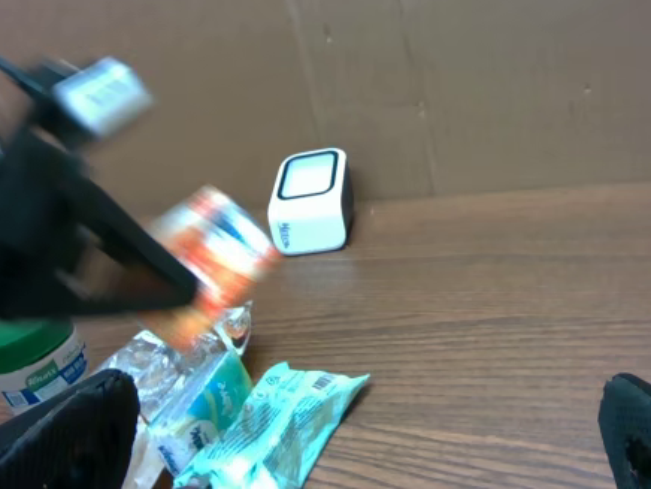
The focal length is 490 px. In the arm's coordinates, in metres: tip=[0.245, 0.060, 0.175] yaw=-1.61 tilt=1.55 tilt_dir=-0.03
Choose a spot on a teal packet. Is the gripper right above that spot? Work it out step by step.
Teal packet: pixel (268, 449)
Where the gripper would land: below the picture
Error right in the picture ≈ -0.094 m
Error up in the picture ≈ 0.122 m
Picture right, in the arm's axes = (cos(yaw), sin(yaw)) = (cos(-1.61), sin(-1.61)) = (-0.039, -0.999)
Picture up, in the arm's axes = (-sin(yaw), cos(yaw)) = (0.999, -0.039)
Move = error right × picture right + error up × picture up = -0.094 × (-0.039, -0.999) + 0.122 × (0.999, -0.039) = (0.126, 0.089) m
New position = tip + move = (0.245, 0.060) + (0.126, 0.089) = (0.371, 0.149) m
Length of the move = √(0.126² + 0.089²) = 0.154 m
Lined up (within 0.02 m)? 0.154 ≥ 0.02, so no
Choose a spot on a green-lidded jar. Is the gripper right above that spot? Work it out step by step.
Green-lidded jar: pixel (29, 353)
Where the gripper would land: below the picture
Error right in the picture ≈ -0.295 m
Error up in the picture ≈ 0.212 m
Picture right, in the arm's axes = (cos(yaw), sin(yaw)) = (cos(-1.61), sin(-1.61)) = (-0.039, -0.999)
Picture up, in the arm's axes = (-sin(yaw), cos(yaw)) = (0.999, -0.039)
Move = error right × picture right + error up × picture up = -0.295 × (-0.039, -0.999) + 0.212 × (0.999, -0.039) = (0.223, 0.286) m
New position = tip + move = (0.245, 0.060) + (0.223, 0.286) = (0.468, 0.346) m
Length of the move = √(0.223² + 0.286²) = 0.363 m
Lined up (within 0.02 m)? 0.363 ≥ 0.02, so no
